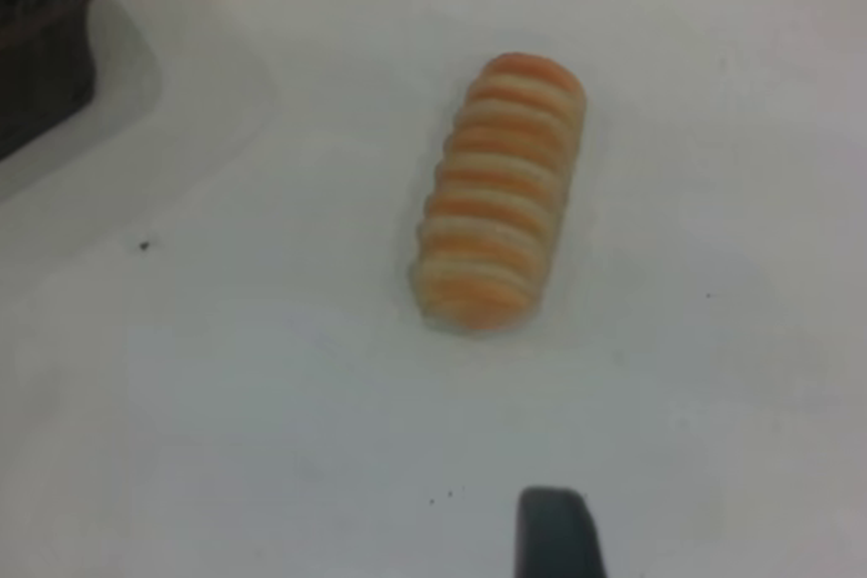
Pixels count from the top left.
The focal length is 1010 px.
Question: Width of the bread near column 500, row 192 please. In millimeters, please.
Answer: 64mm.

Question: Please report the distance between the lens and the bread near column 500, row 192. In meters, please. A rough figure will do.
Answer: 0.46m.

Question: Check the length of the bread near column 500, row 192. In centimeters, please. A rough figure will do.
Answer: 14cm.

